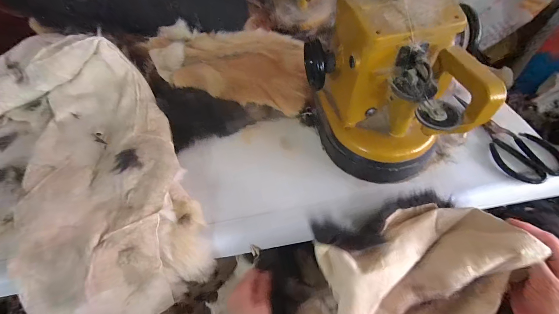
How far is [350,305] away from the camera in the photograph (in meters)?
0.314

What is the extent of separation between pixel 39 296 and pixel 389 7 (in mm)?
636

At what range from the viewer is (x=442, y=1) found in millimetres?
334

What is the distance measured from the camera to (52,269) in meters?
0.379

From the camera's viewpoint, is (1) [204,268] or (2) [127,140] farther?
(2) [127,140]

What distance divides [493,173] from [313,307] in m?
0.391

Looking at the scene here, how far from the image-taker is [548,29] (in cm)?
132.8

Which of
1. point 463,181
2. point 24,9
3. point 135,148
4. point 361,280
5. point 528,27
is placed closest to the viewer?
point 361,280

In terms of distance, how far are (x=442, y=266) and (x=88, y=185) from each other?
1.981 feet

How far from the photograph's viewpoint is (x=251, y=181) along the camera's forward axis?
0.483 meters

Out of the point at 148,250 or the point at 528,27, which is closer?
the point at 148,250

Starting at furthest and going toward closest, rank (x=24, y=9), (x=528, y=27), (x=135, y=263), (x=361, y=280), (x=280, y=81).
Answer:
(x=528, y=27) → (x=24, y=9) → (x=280, y=81) → (x=135, y=263) → (x=361, y=280)

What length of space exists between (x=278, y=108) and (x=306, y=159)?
0.130m

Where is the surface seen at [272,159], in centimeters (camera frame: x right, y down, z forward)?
(-1.4, 0.5, 50.6)

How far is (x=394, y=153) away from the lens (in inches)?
16.52

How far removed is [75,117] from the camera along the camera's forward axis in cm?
57.2

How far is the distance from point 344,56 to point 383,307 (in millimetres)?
378

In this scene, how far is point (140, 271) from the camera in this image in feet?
1.290

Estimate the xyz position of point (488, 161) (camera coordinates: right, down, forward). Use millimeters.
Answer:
(384, 8, 458)

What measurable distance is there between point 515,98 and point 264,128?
1.622m

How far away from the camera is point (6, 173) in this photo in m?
0.530

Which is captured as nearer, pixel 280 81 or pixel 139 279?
pixel 139 279

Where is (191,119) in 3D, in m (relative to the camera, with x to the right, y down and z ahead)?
(-0.194, -0.082, 0.548)
